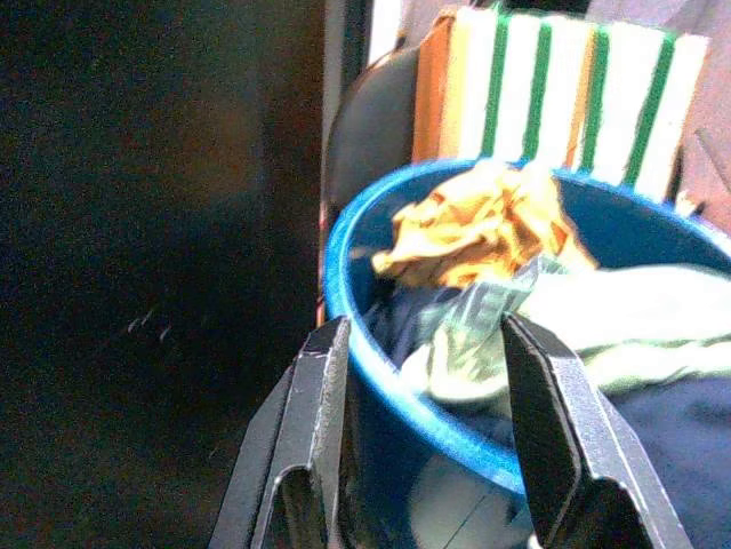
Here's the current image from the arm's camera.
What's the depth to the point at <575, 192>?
16.5 inches.

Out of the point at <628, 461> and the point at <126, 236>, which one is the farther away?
The point at <126, 236>.

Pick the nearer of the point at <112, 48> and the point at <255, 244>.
The point at <112, 48>.

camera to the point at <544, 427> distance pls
3.2 inches.

